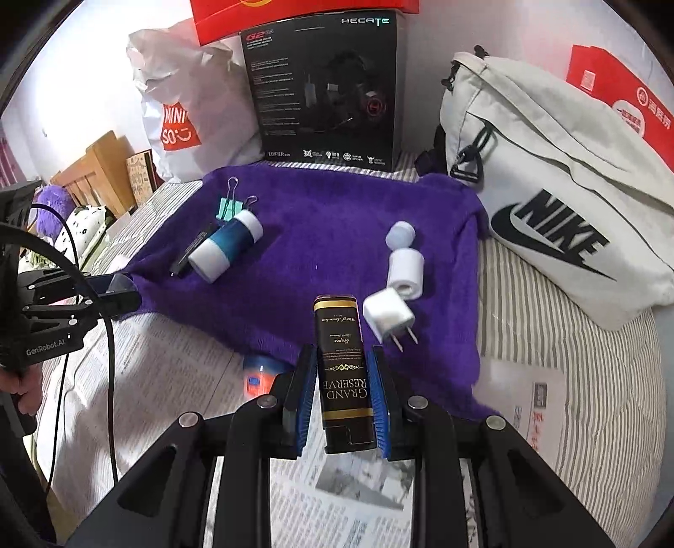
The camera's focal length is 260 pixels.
From the camera, how far is the spot at x=265, y=143 (centimeters)? Format: JSON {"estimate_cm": 35.7}
Where along the depth axis is the spot at x=297, y=502, counting from the camera (centimeters)? Format: JSON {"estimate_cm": 12.5}
the spot at x=477, y=397 or the spot at x=232, y=363 nearer to camera
Format: JSON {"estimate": "spot at x=477, y=397"}
Note to self: check how much farther the spot at x=250, y=218 is from the camera than the spot at x=340, y=422. Report lengths in centimeters. Format: JSON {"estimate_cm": 13.8}
Quick one: depth of the spot at x=197, y=210 (centimeters)? Format: JSON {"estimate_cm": 28.2}
